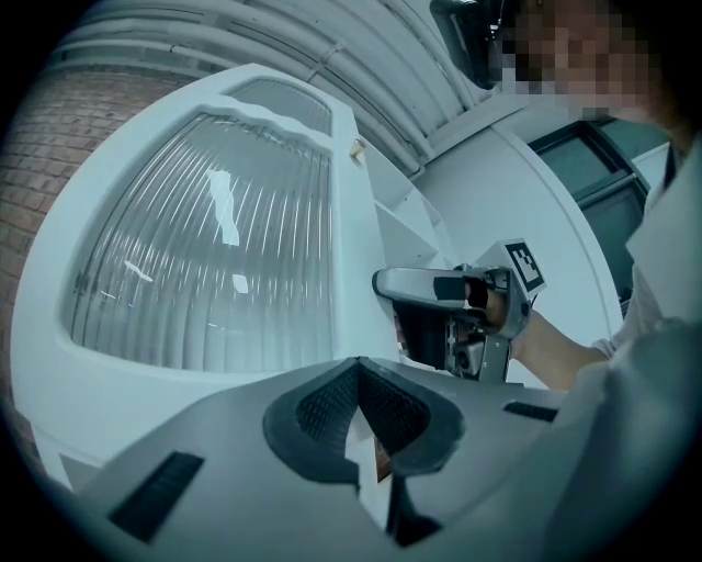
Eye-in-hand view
Of the two, the surface at [436, 216] and the surface at [448, 224], the farther is the surface at [448, 224].
Of the two, the surface at [461, 217] and the surface at [378, 169], the farther is the surface at [461, 217].
Of the two, the surface at [395, 171] and the surface at [482, 245], the farther is the surface at [482, 245].
Measured from the camera, the surface at [451, 263] is 59.5 centimeters away.
